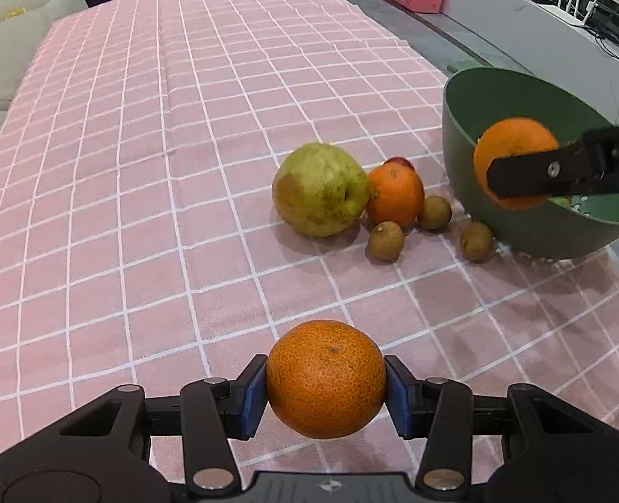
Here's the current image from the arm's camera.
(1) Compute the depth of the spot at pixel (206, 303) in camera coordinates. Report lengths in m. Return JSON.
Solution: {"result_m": 0.25}
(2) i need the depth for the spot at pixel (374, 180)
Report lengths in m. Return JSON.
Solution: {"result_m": 0.27}
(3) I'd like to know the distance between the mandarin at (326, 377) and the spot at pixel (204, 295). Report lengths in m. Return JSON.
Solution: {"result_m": 0.15}
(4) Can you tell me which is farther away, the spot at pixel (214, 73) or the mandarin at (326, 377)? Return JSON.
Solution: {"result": "spot at pixel (214, 73)"}
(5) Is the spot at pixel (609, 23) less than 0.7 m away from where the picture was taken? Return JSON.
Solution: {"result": false}
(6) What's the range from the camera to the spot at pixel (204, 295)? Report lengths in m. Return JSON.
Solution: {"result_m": 0.25}
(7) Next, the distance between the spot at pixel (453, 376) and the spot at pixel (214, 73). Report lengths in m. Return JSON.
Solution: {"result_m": 0.42}
